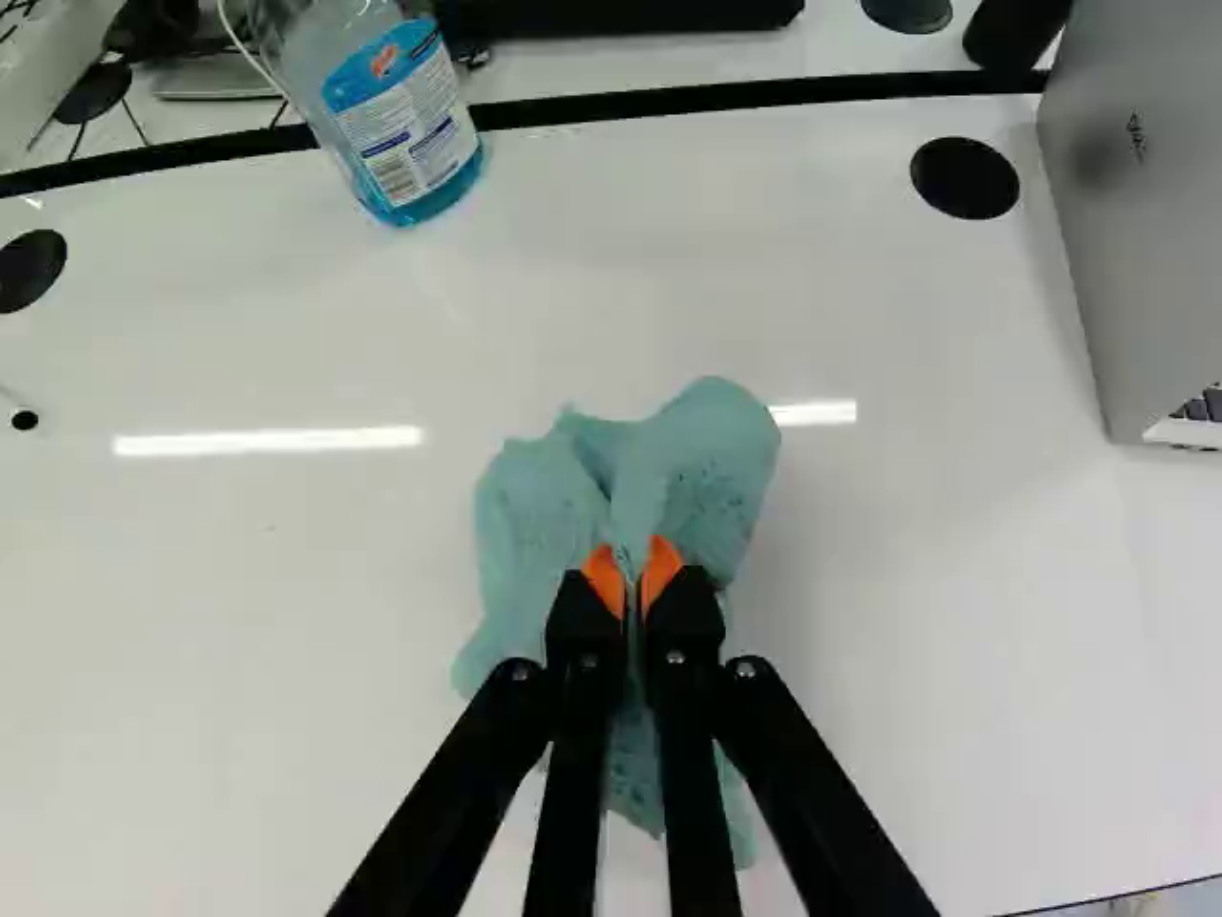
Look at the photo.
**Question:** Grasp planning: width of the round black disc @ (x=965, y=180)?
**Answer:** Roughly 9.1 cm.

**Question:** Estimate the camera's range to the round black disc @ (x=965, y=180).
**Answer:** The depth is 37.4 cm.

